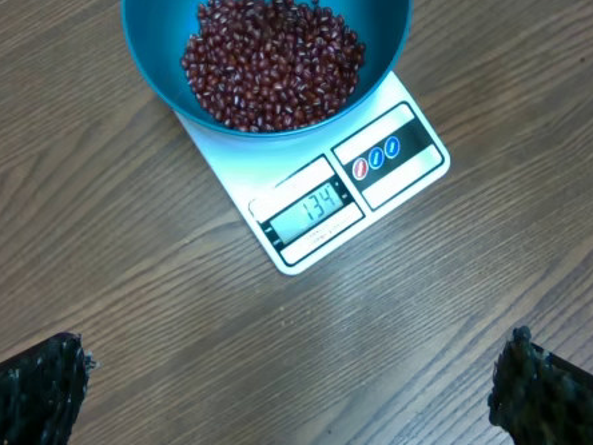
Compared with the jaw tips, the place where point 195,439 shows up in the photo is lower.
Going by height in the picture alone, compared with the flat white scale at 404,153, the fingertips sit lower.
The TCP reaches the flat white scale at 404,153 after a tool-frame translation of 78 mm right, 33 mm down and 234 mm forward.
